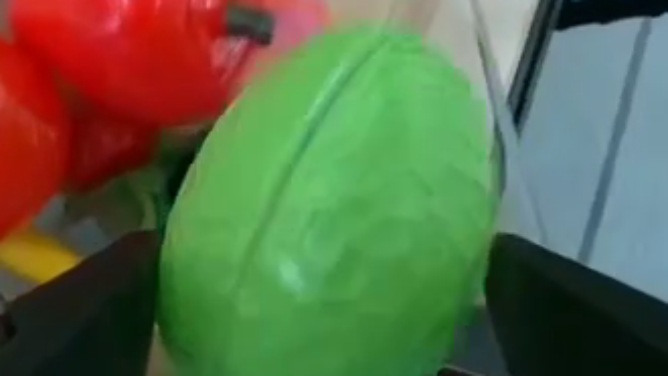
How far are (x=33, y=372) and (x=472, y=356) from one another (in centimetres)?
26.4

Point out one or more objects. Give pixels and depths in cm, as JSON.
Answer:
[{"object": "light green fruit", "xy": [324, 245], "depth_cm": 8.7}]

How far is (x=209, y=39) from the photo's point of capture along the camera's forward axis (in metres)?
0.15

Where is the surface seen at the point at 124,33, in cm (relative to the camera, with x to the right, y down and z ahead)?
(-4.6, -3.4, 13.9)

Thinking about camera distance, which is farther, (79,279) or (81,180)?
(81,180)

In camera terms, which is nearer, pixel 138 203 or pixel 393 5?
pixel 138 203

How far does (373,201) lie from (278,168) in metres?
0.01

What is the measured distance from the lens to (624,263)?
7.518 ft

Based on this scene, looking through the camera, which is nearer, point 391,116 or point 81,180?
point 391,116

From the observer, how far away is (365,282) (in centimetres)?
8.9

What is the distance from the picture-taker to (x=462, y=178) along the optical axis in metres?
0.10

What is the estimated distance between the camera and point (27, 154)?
14.4 centimetres

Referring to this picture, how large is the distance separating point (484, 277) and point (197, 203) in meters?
0.05

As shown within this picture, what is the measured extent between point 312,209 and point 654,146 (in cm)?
261.4

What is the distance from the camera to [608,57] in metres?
2.19

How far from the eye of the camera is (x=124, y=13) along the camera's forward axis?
138 mm

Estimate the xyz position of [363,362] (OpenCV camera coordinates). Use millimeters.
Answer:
(4, 24, 92)

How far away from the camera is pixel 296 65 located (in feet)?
0.31
